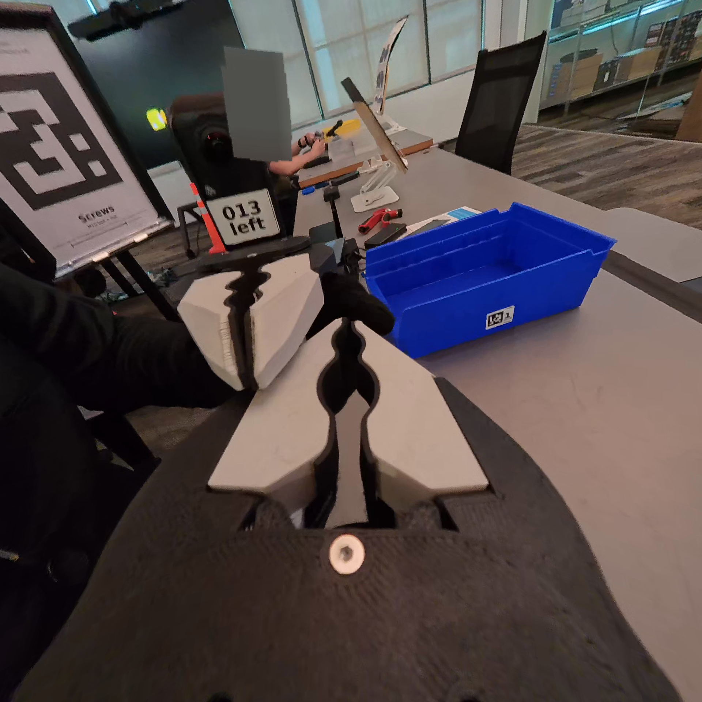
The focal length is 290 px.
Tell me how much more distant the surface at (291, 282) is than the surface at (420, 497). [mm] 53 millimetres
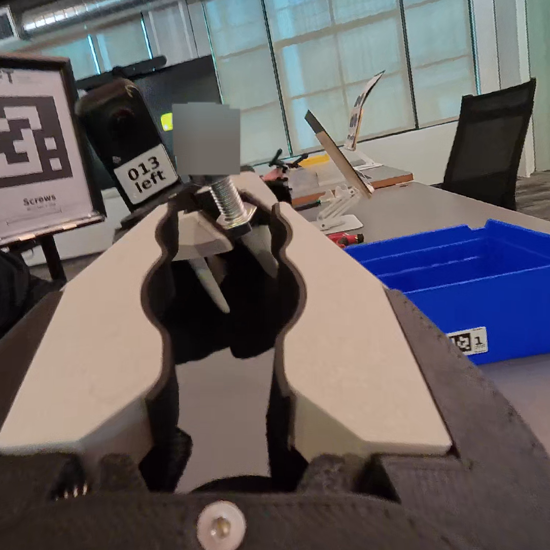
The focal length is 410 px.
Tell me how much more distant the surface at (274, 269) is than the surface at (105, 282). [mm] 136 millimetres
